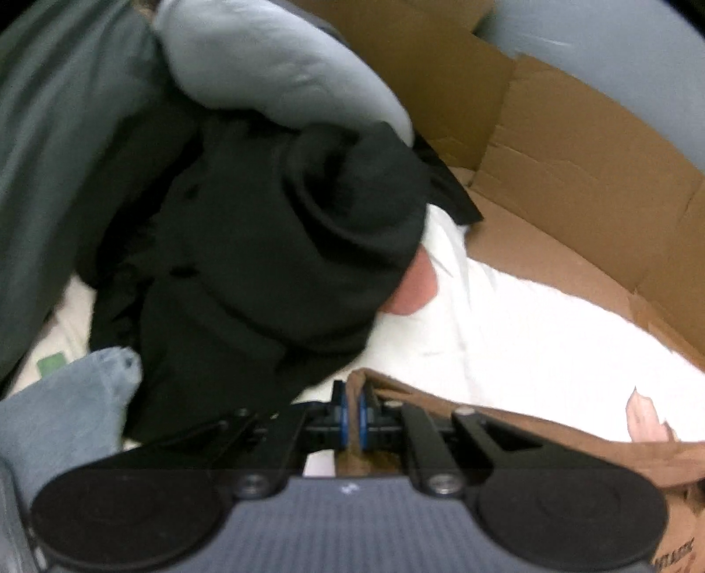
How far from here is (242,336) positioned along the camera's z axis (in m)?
0.169

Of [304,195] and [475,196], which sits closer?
[304,195]

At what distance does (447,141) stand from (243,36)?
342 millimetres

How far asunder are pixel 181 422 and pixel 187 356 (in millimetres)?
43

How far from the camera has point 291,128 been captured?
20.1cm

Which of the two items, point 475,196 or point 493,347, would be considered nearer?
point 493,347

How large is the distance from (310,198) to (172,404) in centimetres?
14.9

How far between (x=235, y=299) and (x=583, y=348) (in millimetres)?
314

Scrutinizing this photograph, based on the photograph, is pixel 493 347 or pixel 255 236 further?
pixel 493 347

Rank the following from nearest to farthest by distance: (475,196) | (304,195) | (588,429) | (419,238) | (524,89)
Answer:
1. (304,195)
2. (419,238)
3. (588,429)
4. (524,89)
5. (475,196)

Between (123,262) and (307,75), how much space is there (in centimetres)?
17.6

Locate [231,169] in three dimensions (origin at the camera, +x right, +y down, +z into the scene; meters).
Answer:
(-0.075, -0.085, 0.180)

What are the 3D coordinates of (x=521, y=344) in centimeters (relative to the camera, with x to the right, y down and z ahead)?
(15.0, 3.5, 25.9)

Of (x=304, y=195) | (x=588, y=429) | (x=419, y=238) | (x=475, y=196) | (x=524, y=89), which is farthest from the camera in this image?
(x=475, y=196)

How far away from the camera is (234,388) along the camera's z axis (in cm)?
17.4

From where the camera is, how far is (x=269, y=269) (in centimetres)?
16.5

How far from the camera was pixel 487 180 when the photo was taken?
0.418m

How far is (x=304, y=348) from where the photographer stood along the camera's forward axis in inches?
6.91

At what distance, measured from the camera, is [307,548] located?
4.1 cm

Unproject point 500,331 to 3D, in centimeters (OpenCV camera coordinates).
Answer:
(13.1, 2.3, 26.3)

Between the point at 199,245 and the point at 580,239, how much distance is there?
47.5cm

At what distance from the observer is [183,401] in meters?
0.173

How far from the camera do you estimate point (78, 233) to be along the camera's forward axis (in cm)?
17.7
